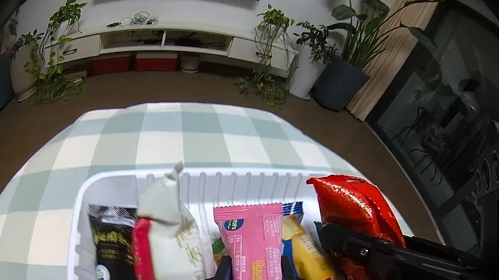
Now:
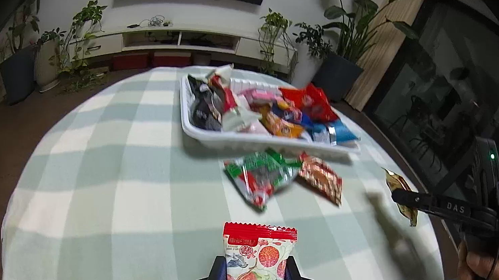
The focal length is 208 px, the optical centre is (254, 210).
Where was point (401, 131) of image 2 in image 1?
[404, 143]
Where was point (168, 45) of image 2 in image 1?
[152, 46]
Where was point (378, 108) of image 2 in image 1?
[381, 118]
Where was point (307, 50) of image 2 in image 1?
[309, 54]
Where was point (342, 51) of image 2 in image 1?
[348, 55]
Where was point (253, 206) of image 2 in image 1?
out of view
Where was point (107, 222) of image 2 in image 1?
out of view
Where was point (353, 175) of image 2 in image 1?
out of view
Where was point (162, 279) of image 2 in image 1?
out of view
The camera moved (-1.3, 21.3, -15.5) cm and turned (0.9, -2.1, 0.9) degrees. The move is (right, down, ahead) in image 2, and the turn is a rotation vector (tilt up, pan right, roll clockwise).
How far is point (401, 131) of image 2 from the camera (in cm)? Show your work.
In image 1: (404, 143)
Lens distortion: too large to triangulate
Depth by eye ≈ 210.3 cm
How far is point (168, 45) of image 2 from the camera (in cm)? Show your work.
In image 1: (152, 46)
Lens distortion: too large to triangulate
Depth by eye ≈ 119.8 cm
